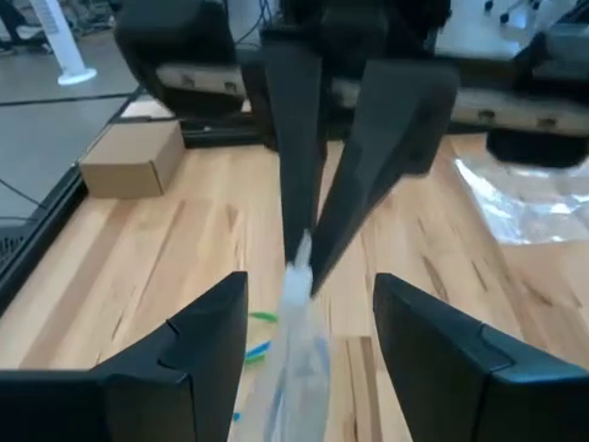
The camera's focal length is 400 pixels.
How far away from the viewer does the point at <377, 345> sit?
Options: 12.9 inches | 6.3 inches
12.9 inches
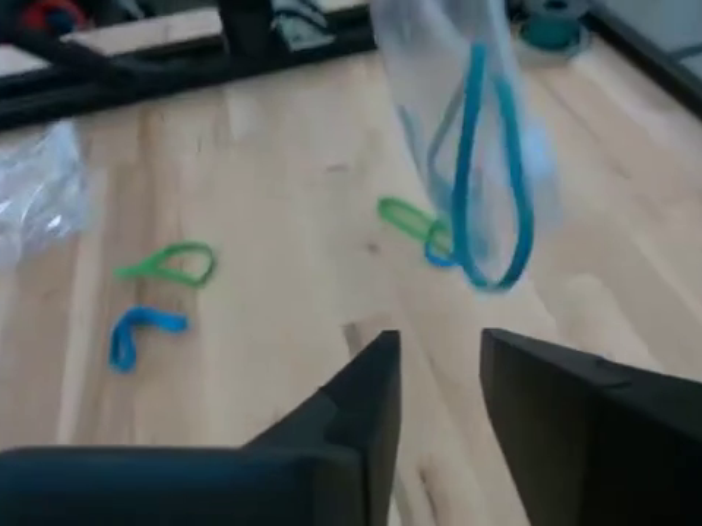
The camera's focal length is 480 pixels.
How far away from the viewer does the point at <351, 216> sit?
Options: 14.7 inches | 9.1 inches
14.7 inches
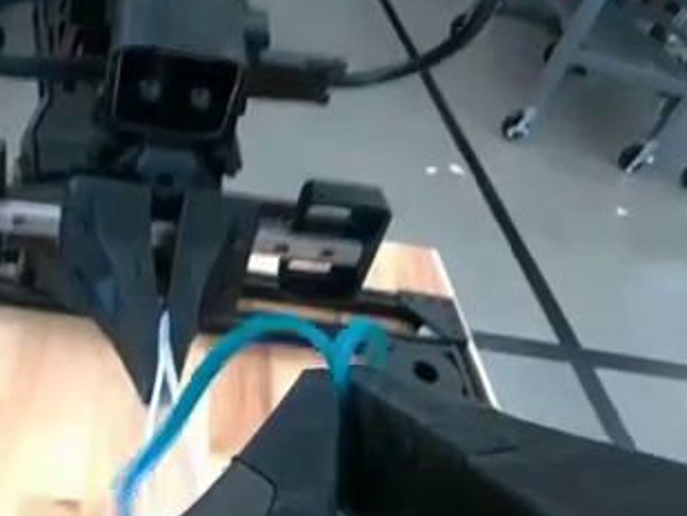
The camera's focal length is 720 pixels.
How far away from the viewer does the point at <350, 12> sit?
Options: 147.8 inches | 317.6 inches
147.8 inches
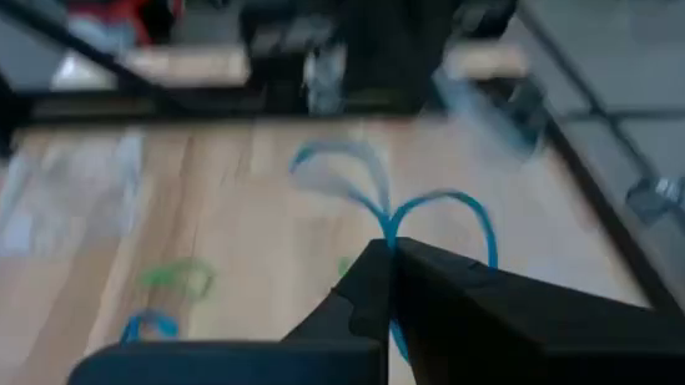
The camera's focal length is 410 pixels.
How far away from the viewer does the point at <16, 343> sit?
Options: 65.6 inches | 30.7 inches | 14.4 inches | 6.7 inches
14.4 inches
